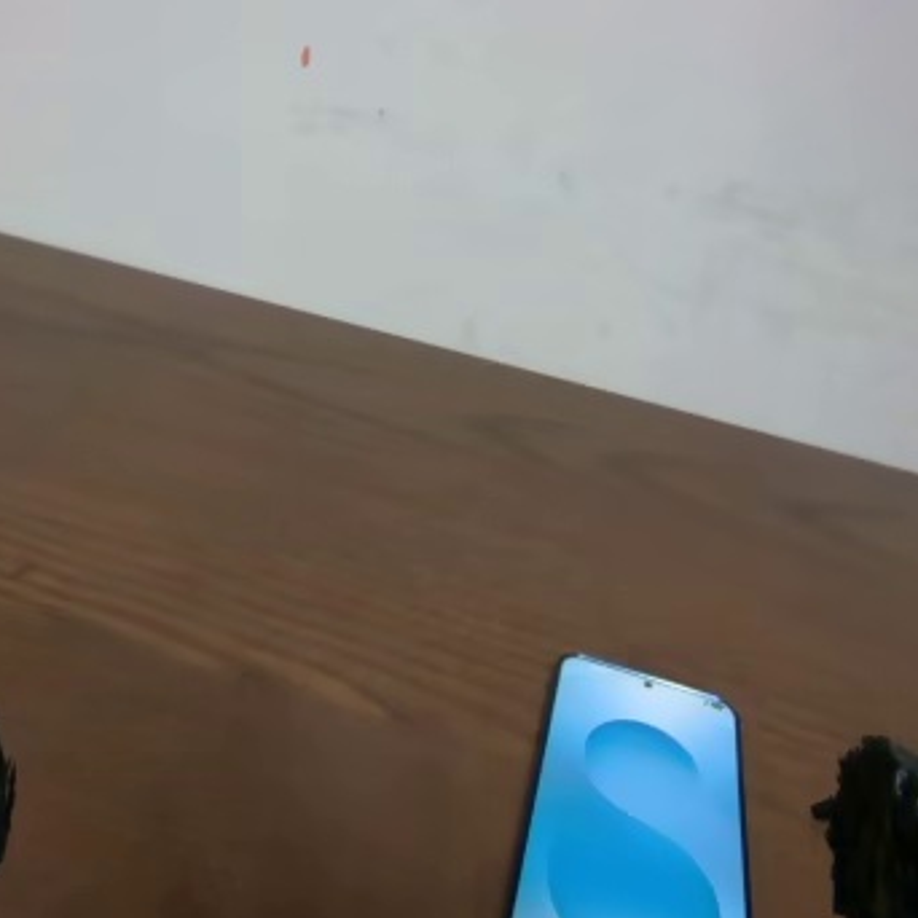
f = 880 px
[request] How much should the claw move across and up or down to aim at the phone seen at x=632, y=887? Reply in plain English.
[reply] Shift 0.067 meters to the right and 0.160 meters down.
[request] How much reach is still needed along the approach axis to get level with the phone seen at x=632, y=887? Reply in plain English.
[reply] It's 0.117 meters.
